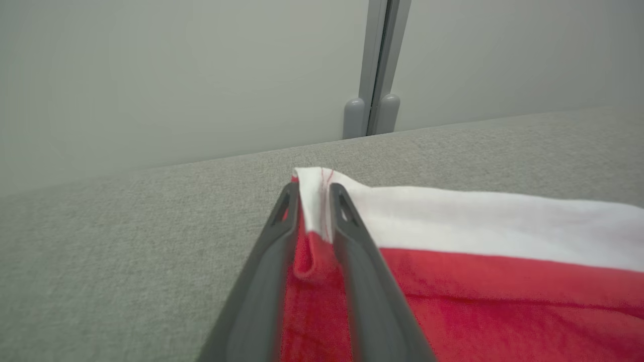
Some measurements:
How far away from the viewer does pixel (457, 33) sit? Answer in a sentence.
Looking through the camera, pixel (457, 33) is about 39.2 centimeters away.
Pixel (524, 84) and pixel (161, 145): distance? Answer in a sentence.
The 3D distance between pixel (524, 84) and pixel (161, 145) comes to 71.5 centimeters.
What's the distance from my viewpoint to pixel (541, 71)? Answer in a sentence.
Pixel (541, 71) appears at a camera distance of 45.8 centimeters.
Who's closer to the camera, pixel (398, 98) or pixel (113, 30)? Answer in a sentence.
Pixel (398, 98) and pixel (113, 30) differ in depth, and the closer of them is pixel (113, 30).
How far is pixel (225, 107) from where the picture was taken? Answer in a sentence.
In camera coordinates, pixel (225, 107) has a depth of 42.1 centimeters.
